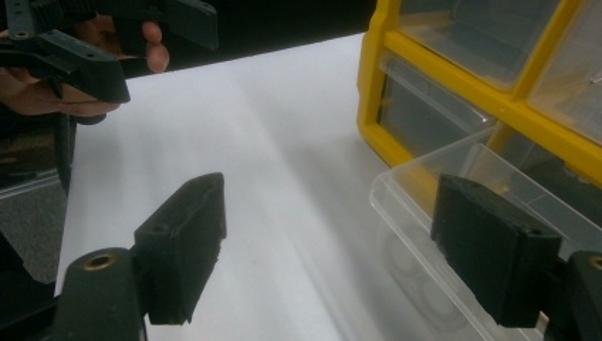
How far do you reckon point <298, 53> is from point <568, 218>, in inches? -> 16.4 inches
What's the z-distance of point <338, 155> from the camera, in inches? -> 12.8 inches
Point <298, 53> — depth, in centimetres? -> 49.4 centimetres
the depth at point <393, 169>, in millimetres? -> 163 millimetres
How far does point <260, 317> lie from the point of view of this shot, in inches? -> 8.3 inches
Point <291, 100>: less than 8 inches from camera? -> no
